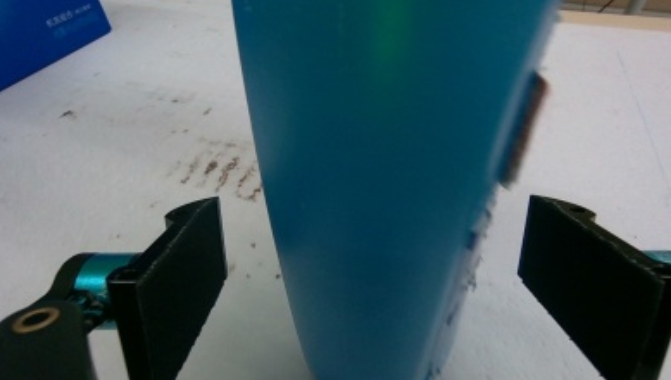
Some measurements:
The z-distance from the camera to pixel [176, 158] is 22.7 cm.
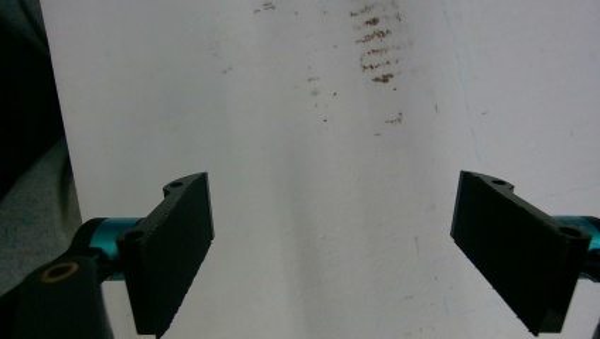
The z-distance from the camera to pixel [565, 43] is 25.0 cm.
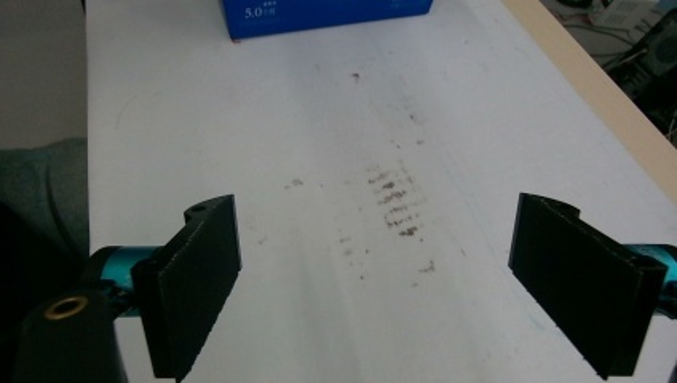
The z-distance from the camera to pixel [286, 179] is 30.5 cm.
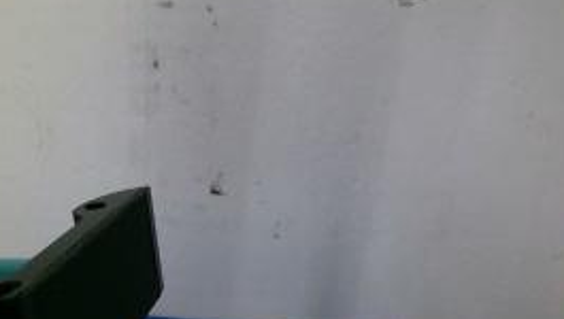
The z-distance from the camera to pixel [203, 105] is 26.7 cm.
